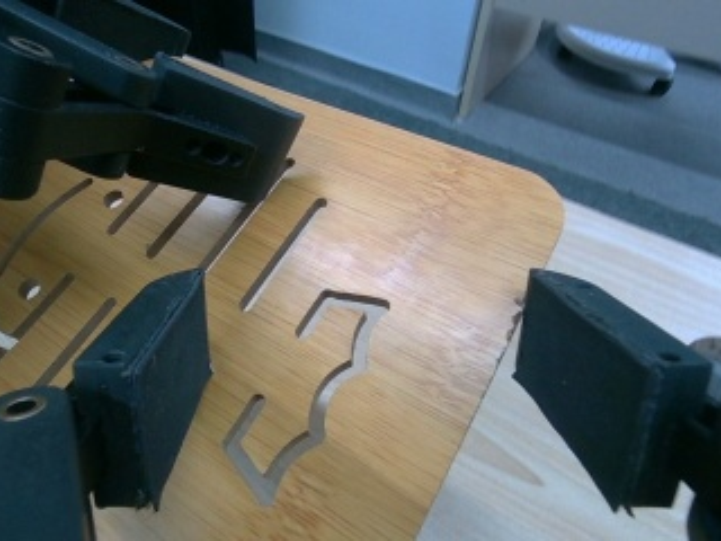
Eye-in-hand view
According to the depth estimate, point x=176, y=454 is 73 mm from the camera.
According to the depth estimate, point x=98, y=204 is 114 mm from the camera.
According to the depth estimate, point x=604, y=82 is 1675 mm from the camera.
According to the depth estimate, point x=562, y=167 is 1354 mm from the camera.
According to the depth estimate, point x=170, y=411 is 70 mm from the camera.
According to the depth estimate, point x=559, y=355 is 83 mm from the camera.
